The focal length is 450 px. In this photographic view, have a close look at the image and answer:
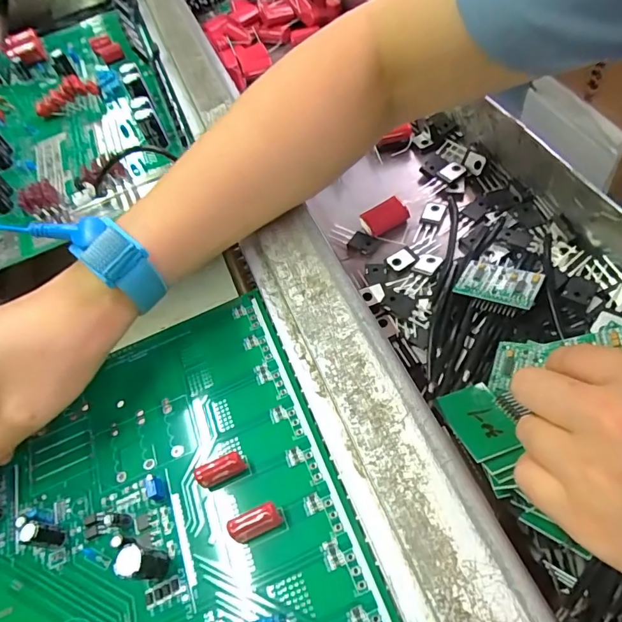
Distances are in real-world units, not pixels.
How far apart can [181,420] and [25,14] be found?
923mm

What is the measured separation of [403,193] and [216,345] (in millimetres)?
199

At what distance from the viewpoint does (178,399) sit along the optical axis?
248mm

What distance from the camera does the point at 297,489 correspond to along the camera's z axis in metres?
0.21

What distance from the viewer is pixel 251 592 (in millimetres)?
192

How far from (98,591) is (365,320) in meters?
0.18

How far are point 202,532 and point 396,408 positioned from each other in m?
0.11

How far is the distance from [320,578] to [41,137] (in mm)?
432

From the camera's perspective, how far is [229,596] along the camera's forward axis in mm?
192

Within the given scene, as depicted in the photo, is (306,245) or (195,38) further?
(195,38)

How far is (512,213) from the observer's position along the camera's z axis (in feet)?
1.05

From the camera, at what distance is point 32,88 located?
46.2 centimetres

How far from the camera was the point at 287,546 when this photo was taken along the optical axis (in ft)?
0.66

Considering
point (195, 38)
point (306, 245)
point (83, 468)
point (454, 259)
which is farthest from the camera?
point (195, 38)

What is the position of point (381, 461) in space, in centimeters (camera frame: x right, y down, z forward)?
(3.1, 6.6, 20.0)

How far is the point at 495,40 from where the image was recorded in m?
0.21

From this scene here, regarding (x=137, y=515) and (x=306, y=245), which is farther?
(x=306, y=245)

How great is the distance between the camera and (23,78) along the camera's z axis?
0.47 m

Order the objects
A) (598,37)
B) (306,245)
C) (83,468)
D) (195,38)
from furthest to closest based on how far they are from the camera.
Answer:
(195,38), (306,245), (83,468), (598,37)

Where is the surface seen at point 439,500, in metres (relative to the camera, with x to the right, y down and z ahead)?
(0.053, 0.078, 0.187)

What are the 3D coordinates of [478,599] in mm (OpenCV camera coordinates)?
(62, 106, 167)

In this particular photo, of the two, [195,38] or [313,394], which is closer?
[313,394]

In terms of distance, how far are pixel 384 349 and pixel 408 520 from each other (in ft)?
0.26
